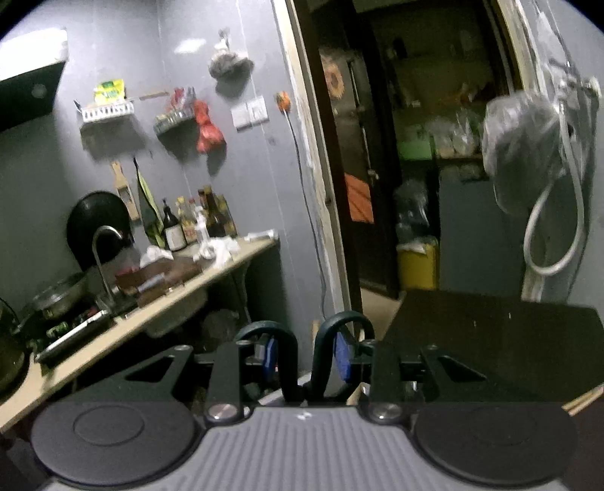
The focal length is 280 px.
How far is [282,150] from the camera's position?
0.95 metres

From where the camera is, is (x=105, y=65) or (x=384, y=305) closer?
(x=105, y=65)

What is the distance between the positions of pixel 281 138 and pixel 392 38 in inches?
59.24

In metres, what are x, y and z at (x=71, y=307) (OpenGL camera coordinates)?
(-0.738, -0.136, -0.648)

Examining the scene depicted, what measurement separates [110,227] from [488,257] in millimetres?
1534

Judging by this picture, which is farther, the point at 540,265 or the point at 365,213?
the point at 365,213

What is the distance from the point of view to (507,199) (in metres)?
0.55

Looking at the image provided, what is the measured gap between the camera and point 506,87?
3.754 feet

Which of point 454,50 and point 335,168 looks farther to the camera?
point 454,50

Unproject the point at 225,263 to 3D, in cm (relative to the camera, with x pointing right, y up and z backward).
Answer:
(-28.6, 0.3, -97.6)

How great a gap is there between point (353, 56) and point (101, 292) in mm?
1803

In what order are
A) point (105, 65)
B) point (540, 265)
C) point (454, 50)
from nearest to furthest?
point (540, 265)
point (105, 65)
point (454, 50)

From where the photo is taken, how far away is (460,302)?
1.738 ft

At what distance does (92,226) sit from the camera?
872 mm

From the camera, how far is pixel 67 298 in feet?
2.06

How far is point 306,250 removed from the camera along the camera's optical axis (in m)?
1.08

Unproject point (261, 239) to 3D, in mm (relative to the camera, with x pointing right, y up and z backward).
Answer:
(-185, 101, -1145)

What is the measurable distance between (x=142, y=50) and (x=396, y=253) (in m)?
1.94

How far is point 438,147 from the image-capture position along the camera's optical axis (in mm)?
1698

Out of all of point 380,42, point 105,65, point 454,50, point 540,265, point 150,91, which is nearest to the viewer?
point 540,265

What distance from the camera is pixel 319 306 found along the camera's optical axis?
3.867ft

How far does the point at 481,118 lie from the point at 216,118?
164.2cm

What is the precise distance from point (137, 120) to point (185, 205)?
0.51 meters
